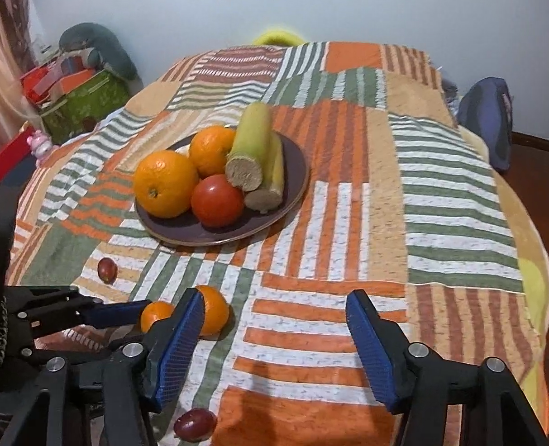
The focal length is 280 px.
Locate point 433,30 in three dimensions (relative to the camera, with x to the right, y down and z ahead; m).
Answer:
(0.743, -0.901, 0.920)

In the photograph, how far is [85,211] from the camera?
1.046ft

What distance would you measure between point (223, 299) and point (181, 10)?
154.2cm

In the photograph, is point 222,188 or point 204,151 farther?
point 204,151

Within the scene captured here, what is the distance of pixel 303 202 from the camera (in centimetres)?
27.0

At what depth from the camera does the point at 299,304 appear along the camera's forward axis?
0.205 metres

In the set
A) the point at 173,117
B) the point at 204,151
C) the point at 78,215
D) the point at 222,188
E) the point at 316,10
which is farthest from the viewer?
the point at 316,10

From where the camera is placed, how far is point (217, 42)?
122.8cm

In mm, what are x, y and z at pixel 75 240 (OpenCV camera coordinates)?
(-244, 20, 280)

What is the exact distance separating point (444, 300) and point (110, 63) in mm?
1828

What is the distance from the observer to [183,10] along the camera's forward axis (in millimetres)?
1096

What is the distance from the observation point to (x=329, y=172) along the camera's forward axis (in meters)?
0.289

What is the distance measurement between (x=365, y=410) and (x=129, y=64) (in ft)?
5.992

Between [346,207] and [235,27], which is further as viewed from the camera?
[235,27]

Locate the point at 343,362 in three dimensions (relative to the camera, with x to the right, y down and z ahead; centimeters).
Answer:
(4.5, 9.1, 16.4)

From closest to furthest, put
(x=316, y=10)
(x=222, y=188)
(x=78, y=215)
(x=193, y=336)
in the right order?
(x=193, y=336)
(x=222, y=188)
(x=78, y=215)
(x=316, y=10)

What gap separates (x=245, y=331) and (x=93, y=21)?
198.7 cm

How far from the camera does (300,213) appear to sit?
0.262m

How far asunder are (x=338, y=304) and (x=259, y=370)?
7.5 cm

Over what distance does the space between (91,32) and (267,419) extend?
6.101 ft

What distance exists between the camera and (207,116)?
44.4 centimetres

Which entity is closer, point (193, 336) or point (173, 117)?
point (193, 336)

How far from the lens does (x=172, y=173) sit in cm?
23.8
